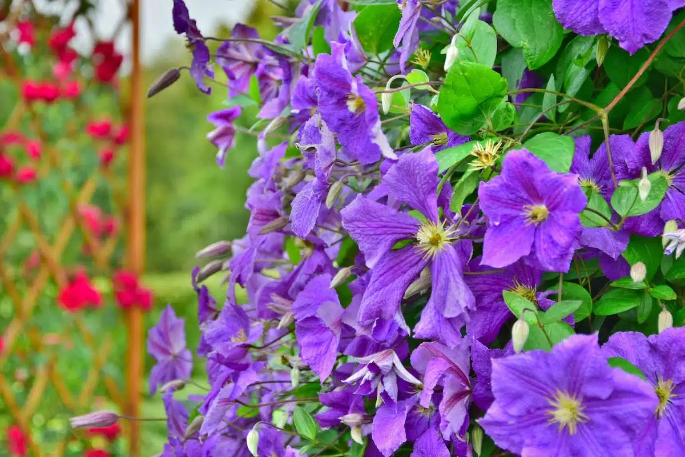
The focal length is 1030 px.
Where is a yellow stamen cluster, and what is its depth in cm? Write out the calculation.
Pixel: (566, 411)
Opposite edges: (553, 395), (577, 430)
Size in the image = √((577 − 553)² + (430 − 395)²) = 42 px
Actual size ≈ 2.5 cm
Distance = focal length × actual size ÷ size in the image = 1030 × 2.5 ÷ 42 = 61.3 cm
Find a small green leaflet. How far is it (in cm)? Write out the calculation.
Pixel: (470, 96)
Opposite edges: (450, 127), (487, 66)
Size in the image = √((487 − 450)² + (127 − 66)²) = 71 px
Actual size ≈ 4.6 cm
Distance = focal length × actual size ÷ size in the image = 1030 × 4.6 ÷ 71 = 66.7 cm
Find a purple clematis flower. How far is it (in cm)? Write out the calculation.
Pixel: (414, 255)
Opposite edges: (391, 167), (430, 336)
Size in the image = √((430 − 391)² + (336 − 167)²) = 173 px
Actual size ≈ 11.2 cm
Distance = focal length × actual size ÷ size in the image = 1030 × 11.2 ÷ 173 = 66.7 cm
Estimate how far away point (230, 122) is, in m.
0.998
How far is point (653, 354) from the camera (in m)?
0.629
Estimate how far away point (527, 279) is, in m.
0.669
